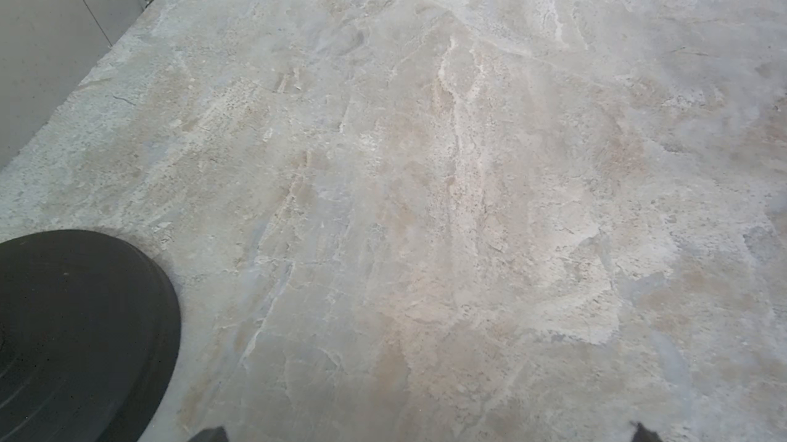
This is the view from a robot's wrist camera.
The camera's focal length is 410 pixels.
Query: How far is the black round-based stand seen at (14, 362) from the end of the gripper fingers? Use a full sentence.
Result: The separation between the fingertips and the black round-based stand seen at (14, 362) measures 159 mm.
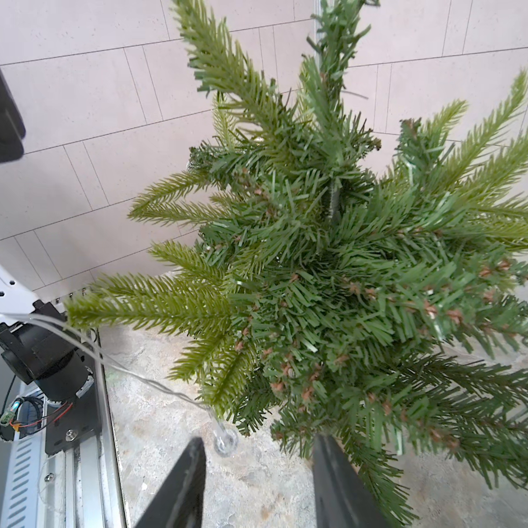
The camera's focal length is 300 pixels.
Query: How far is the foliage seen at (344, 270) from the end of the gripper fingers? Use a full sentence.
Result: The separation between the fingertips and the foliage seen at (344, 270) measures 100 mm.
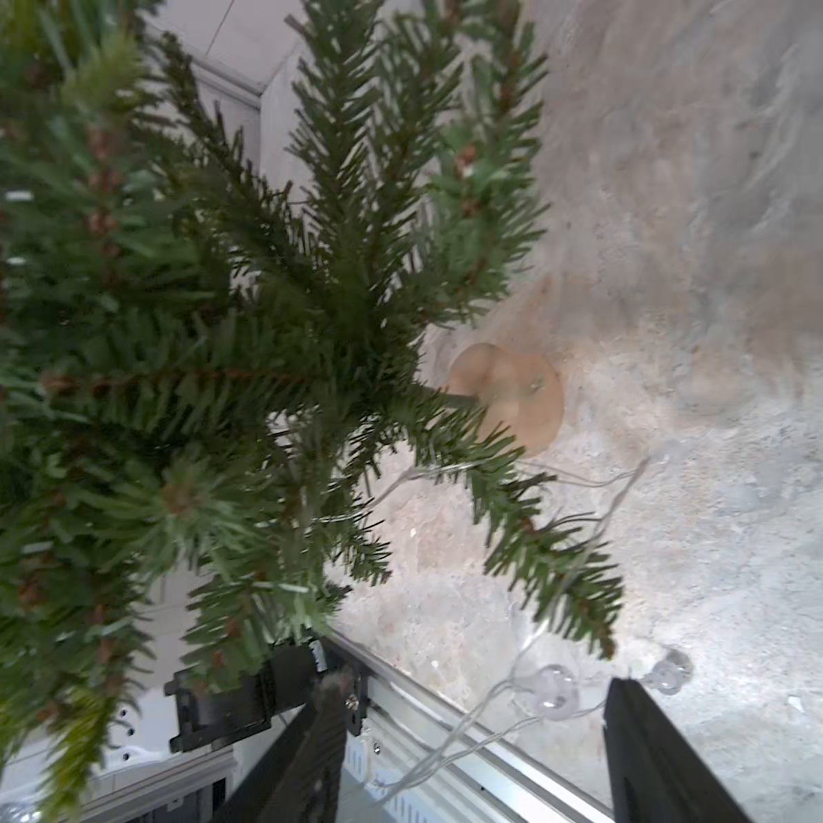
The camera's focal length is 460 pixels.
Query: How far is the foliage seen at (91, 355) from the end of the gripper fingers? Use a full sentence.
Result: The separation between the fingertips and the foliage seen at (91, 355) measures 109 mm.
